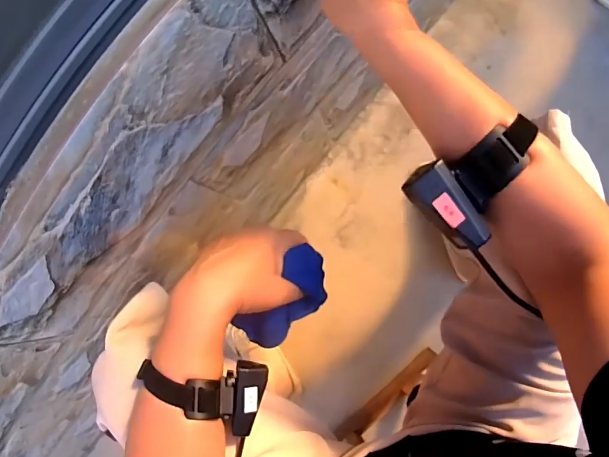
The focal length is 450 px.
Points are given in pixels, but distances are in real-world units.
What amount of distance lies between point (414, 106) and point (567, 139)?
0.524 ft

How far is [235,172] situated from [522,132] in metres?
0.36

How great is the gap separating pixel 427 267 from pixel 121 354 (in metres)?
0.59

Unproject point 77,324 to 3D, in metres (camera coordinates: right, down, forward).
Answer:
(-0.260, 0.112, 0.460)

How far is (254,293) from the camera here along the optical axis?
0.39 m

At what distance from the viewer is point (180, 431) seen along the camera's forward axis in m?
0.34

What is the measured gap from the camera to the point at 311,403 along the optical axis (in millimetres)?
808

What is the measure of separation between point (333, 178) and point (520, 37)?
0.51 meters

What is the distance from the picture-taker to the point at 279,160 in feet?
2.13

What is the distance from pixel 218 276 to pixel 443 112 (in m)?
0.23

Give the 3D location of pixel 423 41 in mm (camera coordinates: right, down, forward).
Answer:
(83, -128, 282)

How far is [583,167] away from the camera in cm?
33.7

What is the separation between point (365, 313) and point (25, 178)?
0.66 m

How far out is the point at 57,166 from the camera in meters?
0.28

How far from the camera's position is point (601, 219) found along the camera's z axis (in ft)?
0.87

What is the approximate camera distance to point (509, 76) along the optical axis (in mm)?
802

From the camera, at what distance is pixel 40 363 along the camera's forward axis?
440 millimetres

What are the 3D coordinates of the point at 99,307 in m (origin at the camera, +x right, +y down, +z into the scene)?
(-0.242, 0.095, 0.485)
